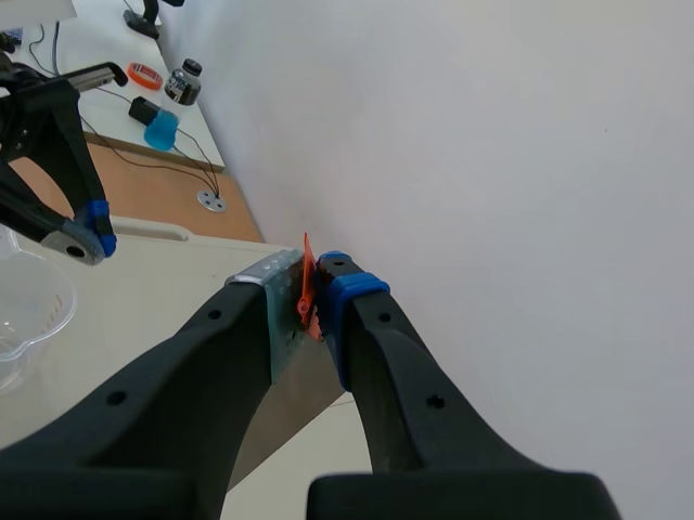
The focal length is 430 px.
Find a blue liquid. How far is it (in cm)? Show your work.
Position in the image: (159, 134)
Edges: (154, 147), (171, 112)
Size in pixels = √((171 - 154)² + (147 - 112)²) = 39 px
Real size ≈ 9.3 cm
Distance from the camera = focal length · real size / size in pixels = 430 · 9.3 / 39 = 102.5 cm
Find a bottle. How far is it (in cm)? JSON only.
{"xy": [181, 89], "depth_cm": 92.0}
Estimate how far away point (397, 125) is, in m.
0.783
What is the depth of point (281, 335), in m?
0.115
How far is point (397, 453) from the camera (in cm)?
6.6
